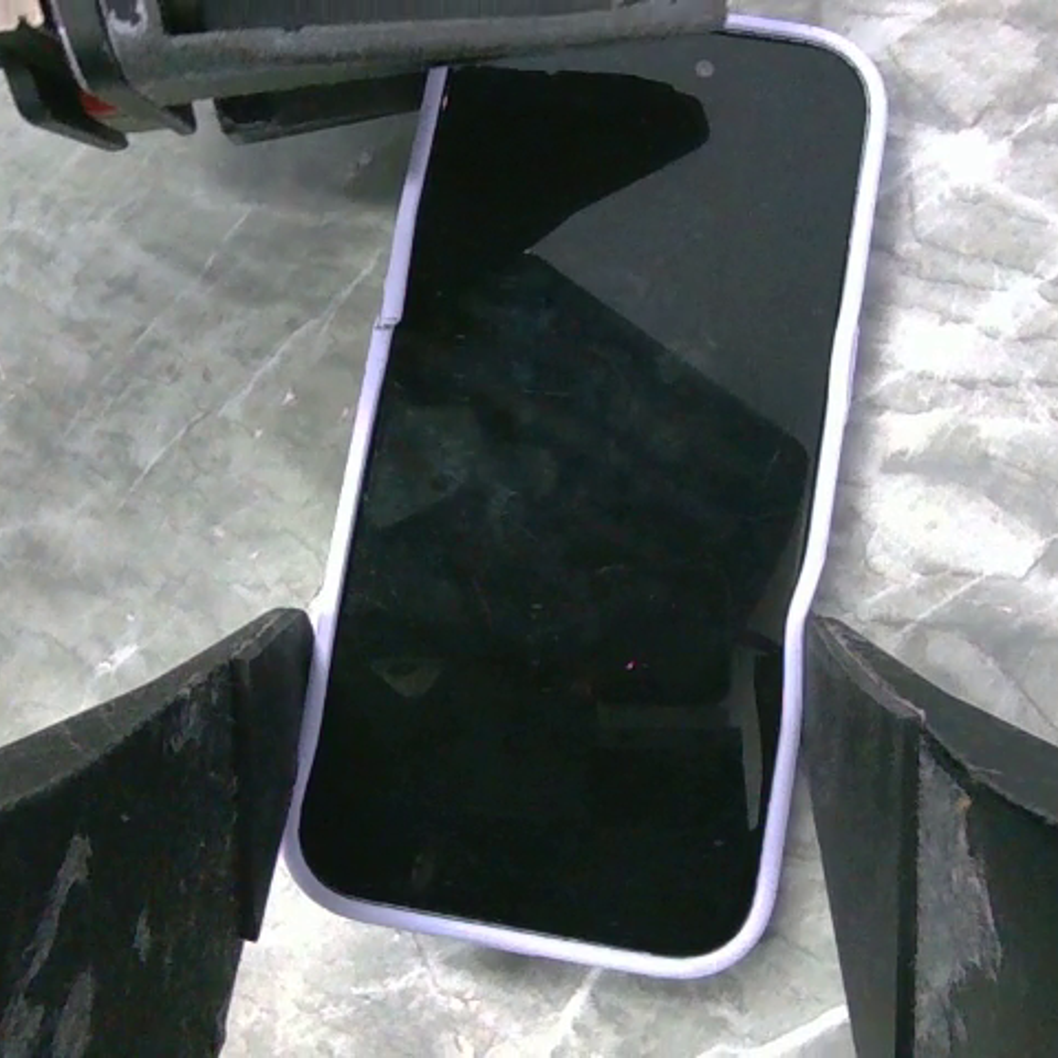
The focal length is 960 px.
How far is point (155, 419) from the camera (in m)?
0.20
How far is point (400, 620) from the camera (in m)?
0.16
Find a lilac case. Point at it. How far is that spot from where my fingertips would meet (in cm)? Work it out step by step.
Where the fingertips would meet: pixel (560, 645), depth ≈ 14.9 cm
Lilac case: pixel (594, 488), depth ≈ 15.6 cm
Forward = object depth − fingertip depth = 15.6 − 14.9 = 0.7 cm
Right of the fingertips ≈ 0.5 cm
Down from the fingertips ≈ -2.5 cm
Straight-line distance = √(forward² + right² + down²) = √(0.7² + 0.5² + (-2.5)²) = 2.6 cm
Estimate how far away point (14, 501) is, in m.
0.21
